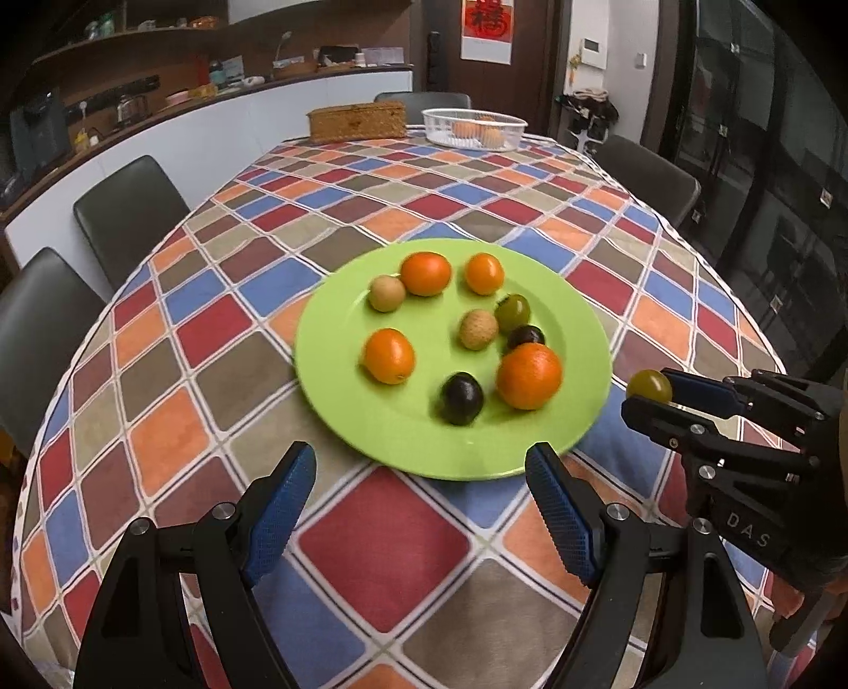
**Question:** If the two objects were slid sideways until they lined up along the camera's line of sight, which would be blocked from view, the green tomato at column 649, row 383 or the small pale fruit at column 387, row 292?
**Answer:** the small pale fruit

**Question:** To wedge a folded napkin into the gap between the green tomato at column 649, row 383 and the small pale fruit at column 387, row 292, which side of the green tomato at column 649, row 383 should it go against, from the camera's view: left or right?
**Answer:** left

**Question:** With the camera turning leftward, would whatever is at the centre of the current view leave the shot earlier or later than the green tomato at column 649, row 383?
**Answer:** later

